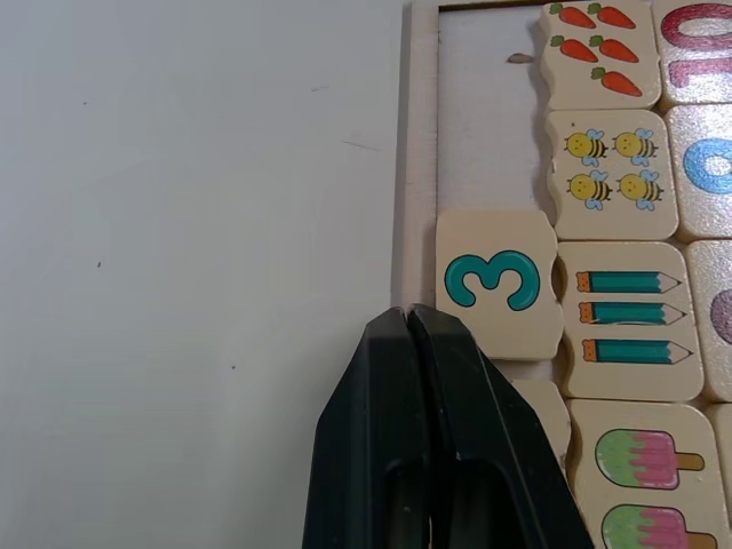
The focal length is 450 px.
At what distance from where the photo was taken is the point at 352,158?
4.95 inches

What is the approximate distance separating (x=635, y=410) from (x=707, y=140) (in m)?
0.069

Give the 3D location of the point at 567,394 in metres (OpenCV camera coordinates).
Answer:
(0.045, 0.027, 0.098)

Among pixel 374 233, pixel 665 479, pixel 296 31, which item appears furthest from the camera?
pixel 296 31

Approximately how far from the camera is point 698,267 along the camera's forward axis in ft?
0.330

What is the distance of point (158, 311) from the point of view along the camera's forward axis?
4.74 inches

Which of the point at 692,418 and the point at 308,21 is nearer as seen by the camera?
the point at 692,418

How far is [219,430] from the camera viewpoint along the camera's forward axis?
4.26 inches

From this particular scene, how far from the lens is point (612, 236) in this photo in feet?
0.346

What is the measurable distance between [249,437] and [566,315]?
79mm

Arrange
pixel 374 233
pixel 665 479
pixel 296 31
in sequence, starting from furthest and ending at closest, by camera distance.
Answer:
pixel 296 31
pixel 374 233
pixel 665 479

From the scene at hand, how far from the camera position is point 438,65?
13.1 cm

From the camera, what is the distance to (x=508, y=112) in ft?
0.399

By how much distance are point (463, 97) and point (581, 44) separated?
0.036 metres

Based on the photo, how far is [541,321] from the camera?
0.102 metres

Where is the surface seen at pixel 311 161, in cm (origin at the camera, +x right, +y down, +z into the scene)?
(-1.5, -3.1, 12.8)

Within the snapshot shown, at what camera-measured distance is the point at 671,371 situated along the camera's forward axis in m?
0.095

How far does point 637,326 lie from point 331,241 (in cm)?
7.5

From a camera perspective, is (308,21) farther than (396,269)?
Yes

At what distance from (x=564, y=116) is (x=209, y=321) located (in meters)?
0.107

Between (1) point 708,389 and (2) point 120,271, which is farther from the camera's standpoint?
(2) point 120,271

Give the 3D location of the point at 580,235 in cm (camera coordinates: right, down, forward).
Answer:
(5.2, -0.9, 10.7)
